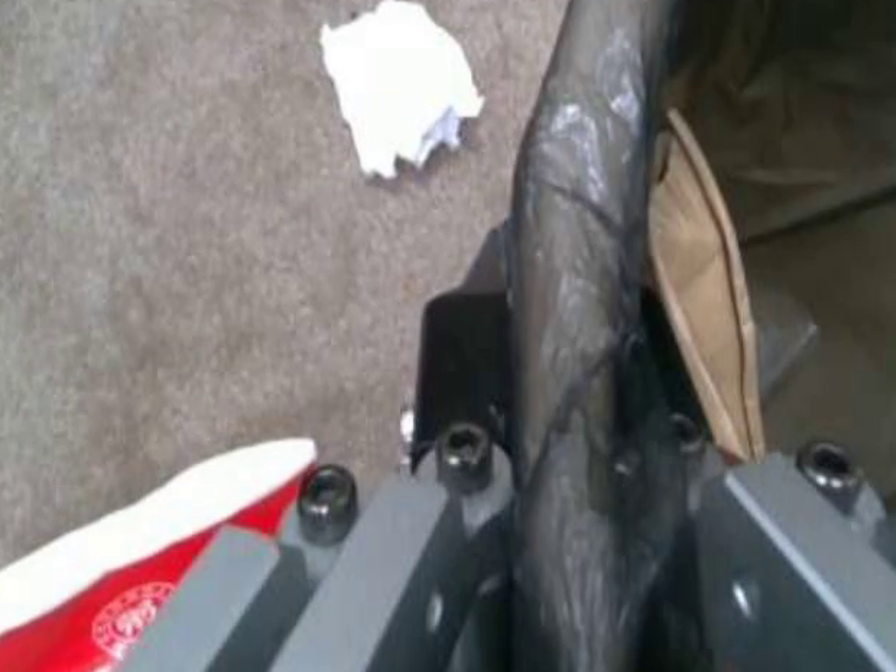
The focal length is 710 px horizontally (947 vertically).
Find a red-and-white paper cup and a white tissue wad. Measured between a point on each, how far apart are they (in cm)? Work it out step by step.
Red-and-white paper cup: at (29, 643), depth ≈ 30.0 cm
White tissue wad: at (395, 65), depth ≈ 48.9 cm
Difference in the image plane ≈ 26.2 cm
Depth difference = 48.9 − 30.0 = 18.9 cm
Total distance = √(difference in the image plane² + depth difference²) = √(26.2² + 18.9²) = 32.3 cm
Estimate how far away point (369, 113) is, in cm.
47.9
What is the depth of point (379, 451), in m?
0.416
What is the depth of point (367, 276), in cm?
45.4
